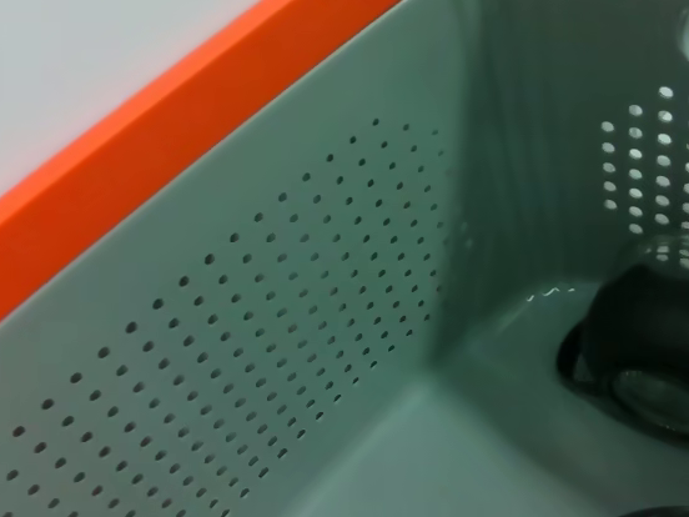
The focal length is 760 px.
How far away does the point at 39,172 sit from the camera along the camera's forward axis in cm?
19.5

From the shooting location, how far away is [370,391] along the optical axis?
1.047 feet

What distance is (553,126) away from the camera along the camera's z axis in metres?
0.281

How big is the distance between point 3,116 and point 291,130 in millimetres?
80

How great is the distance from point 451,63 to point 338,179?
55 mm

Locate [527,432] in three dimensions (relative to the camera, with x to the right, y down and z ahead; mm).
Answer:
(75, 71, 312)

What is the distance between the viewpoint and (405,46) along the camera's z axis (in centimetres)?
24.2

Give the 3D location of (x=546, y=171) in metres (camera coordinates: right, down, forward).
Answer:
(0.079, -0.034, 0.298)

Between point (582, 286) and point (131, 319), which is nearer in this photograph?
point (131, 319)

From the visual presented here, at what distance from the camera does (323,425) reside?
1.015 feet

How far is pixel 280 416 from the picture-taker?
28.9 cm

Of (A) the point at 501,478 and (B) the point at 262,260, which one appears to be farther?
(A) the point at 501,478

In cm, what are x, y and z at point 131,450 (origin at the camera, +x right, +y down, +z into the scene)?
(-6.8, 6.1, 24.6)

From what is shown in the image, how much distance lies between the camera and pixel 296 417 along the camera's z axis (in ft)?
0.971

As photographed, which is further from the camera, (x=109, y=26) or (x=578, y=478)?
(x=578, y=478)

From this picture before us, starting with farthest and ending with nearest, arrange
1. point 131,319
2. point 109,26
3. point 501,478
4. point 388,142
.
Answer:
point 501,478 > point 388,142 > point 131,319 > point 109,26

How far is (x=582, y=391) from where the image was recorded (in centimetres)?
31.2

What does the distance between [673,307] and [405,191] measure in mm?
97

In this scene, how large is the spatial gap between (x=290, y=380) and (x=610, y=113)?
0.490 ft

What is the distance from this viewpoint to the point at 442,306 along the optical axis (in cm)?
32.2

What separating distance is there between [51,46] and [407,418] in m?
0.214

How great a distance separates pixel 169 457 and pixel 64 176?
11.0 cm

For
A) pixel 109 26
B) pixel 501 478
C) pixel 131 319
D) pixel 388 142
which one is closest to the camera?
pixel 109 26
